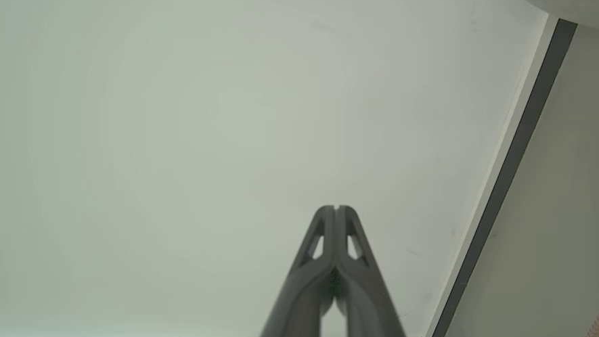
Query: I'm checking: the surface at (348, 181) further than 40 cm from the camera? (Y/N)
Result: Y
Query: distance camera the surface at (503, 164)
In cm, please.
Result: Roughly 70.9 cm
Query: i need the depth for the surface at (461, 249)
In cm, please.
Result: Roughly 83.4 cm
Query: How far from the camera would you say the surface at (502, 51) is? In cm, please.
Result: Roughly 60.9 cm
